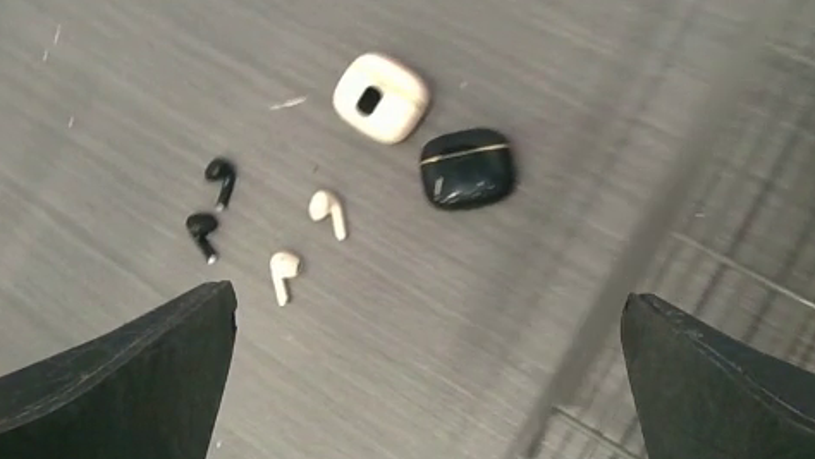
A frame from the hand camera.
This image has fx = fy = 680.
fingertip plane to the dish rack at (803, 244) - 138 mm
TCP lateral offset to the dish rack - 197 mm right
